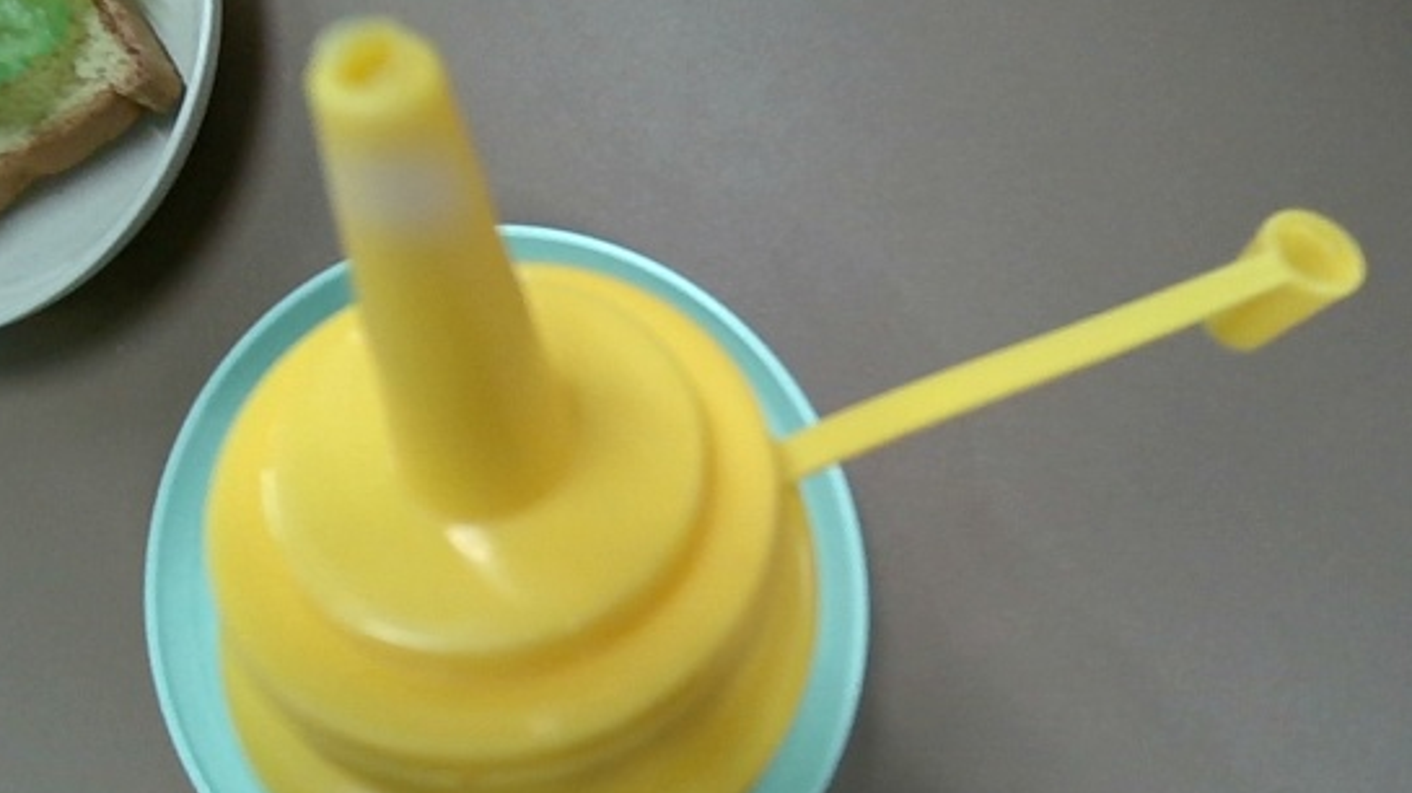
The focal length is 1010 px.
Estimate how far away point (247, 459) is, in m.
0.075
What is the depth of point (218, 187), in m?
0.308
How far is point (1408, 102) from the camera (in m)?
0.256
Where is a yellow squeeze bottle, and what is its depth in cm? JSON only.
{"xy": [509, 545], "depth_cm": 6.5}
